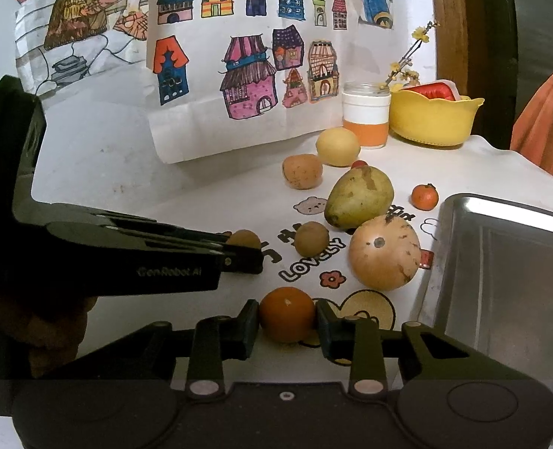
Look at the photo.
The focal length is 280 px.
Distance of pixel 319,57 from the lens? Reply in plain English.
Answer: Roughly 384 millimetres.
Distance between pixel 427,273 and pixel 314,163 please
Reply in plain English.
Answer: Close to 174 millimetres.
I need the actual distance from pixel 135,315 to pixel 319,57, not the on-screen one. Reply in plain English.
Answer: 424 millimetres or so.
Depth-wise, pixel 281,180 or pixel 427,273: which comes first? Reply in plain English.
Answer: Pixel 427,273 sits closer.
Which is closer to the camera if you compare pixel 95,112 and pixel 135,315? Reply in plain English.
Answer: Pixel 135,315 is nearer.
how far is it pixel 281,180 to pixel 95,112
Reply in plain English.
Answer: Roughly 242 millimetres.
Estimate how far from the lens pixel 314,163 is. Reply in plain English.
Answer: Estimated at 309 millimetres.
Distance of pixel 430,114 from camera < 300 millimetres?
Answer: no
